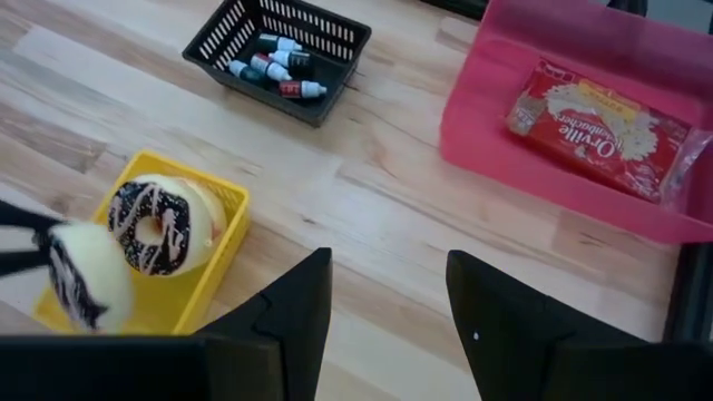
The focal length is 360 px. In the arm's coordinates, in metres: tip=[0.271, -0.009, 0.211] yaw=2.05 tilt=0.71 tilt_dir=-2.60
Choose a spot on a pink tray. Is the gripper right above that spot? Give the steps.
Pink tray: at (489, 133)
Spot straight below the gripper: (382, 308)
Offset right in the image ~ 0.115 m
Offset up in the image ~ 0.175 m
Image right, in the arm's axes = (cos(yaw), sin(yaw)) = (cos(2.05), sin(2.05)) = (-0.461, 0.887)
Image up, in the arm's axes = (-sin(yaw), cos(yaw)) = (-0.887, -0.461)
Move = offset right * image right + offset up * image up = 0.115 * (-0.461, 0.887) + 0.175 * (-0.887, -0.461) = (-0.208, 0.021) m
New position = tip + move = (0.271, -0.009) + (-0.208, 0.021) = (0.063, 0.012) m
Distance to move = sqrt((-0.208)**2 + 0.021**2) = 0.209 m
Lined up (within 0.02 m)? 0.209 >= 0.02, so no
